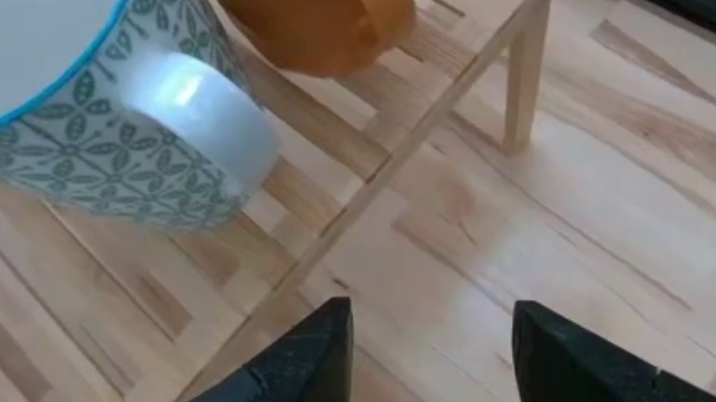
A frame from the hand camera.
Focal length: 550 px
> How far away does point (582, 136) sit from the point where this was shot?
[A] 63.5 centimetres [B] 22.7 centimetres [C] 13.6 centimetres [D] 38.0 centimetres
D
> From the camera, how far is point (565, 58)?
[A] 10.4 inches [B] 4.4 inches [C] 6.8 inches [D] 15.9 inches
D
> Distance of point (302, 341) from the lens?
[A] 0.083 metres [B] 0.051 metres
A
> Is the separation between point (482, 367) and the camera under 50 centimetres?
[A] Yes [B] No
A
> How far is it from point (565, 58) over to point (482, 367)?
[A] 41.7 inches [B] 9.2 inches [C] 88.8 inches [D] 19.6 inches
B
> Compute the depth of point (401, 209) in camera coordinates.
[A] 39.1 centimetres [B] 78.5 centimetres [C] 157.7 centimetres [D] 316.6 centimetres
A
